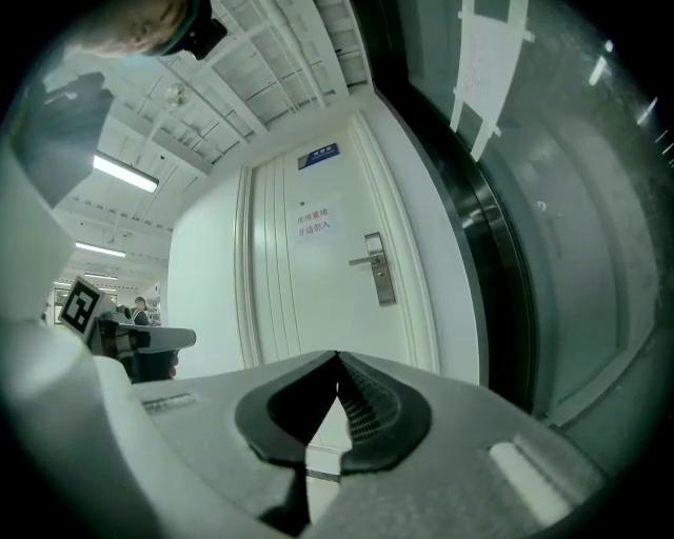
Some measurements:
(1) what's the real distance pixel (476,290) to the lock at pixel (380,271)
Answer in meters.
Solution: around 0.401 m
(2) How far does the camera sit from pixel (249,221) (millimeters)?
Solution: around 999 mm
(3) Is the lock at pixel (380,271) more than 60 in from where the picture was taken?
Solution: no
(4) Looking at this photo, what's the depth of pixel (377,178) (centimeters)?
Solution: around 72.7 cm
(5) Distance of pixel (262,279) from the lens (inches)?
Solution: around 36.1 in
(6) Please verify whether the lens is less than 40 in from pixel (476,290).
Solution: yes
